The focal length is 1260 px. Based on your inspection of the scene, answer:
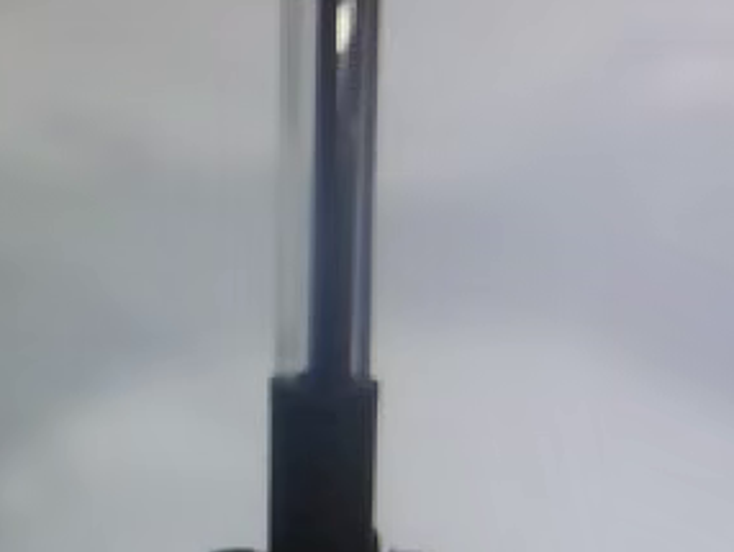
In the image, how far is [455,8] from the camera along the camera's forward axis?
49.2 cm

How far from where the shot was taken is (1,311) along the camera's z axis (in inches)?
15.45

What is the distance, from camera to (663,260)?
44.8 cm

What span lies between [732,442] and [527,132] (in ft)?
0.435

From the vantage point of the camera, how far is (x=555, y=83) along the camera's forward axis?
18.97 inches

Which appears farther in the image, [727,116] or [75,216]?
[727,116]

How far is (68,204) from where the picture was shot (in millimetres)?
417

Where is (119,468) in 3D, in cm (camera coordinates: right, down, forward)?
(-7.4, 5.8, 37.3)

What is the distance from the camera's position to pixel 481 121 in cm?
46.6

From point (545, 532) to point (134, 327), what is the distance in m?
0.143

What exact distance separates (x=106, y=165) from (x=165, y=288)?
5.2cm

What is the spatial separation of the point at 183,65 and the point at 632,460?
8.19 inches

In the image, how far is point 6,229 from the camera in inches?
16.07

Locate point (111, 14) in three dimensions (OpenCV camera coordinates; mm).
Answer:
(-94, -96, 462)

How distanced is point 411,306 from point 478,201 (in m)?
0.051

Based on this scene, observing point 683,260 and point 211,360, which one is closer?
point 211,360

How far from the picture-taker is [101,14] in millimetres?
461

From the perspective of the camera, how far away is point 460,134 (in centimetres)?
46.1

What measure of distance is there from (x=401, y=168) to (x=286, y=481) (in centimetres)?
34.2

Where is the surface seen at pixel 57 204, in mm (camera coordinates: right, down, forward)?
(-103, -24, 416)

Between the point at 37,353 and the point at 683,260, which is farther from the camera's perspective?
the point at 683,260
